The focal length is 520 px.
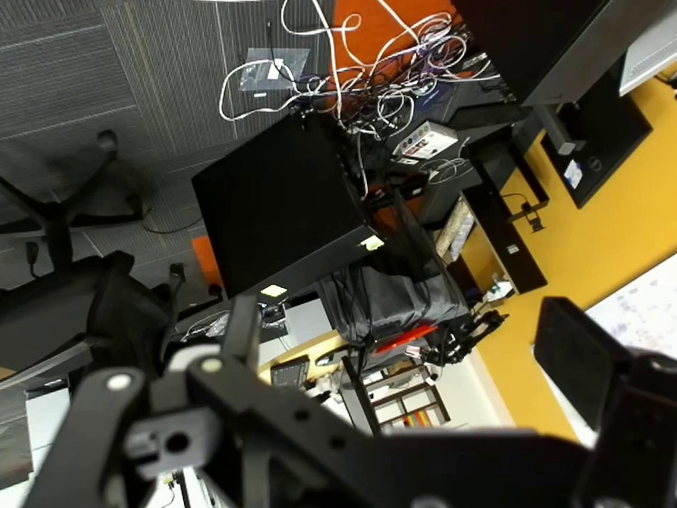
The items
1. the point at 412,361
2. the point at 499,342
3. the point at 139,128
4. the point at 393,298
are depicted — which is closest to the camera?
the point at 139,128

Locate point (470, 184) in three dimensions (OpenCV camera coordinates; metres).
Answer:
(0.742, -0.396, 3.015)

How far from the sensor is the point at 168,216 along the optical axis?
2099 mm

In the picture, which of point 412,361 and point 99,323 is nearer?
point 99,323

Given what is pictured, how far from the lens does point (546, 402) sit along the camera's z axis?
9.634 feet

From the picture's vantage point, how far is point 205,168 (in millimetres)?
1909

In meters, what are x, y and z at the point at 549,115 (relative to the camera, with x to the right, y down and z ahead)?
(0.817, -0.540, 2.089)

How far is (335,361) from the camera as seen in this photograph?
76.42 inches

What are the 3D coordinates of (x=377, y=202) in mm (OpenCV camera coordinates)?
(190, -254, 2593)

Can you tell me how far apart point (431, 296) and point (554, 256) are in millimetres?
1051

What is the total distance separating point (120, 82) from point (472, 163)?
72.27 inches

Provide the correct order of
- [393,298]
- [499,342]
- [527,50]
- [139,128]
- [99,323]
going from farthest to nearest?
[499,342], [393,298], [139,128], [527,50], [99,323]

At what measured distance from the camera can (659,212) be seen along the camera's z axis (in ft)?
6.559

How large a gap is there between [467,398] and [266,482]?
11.678 feet

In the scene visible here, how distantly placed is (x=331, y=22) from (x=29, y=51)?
2.717 ft

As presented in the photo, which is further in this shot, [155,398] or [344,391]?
[344,391]

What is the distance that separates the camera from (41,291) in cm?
127.5

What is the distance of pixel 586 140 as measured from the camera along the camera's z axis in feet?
6.800

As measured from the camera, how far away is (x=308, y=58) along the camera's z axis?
5.347 feet

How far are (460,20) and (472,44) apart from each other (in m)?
0.135

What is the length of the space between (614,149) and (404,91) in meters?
0.789

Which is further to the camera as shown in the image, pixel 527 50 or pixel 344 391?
pixel 344 391

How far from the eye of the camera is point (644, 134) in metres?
1.836
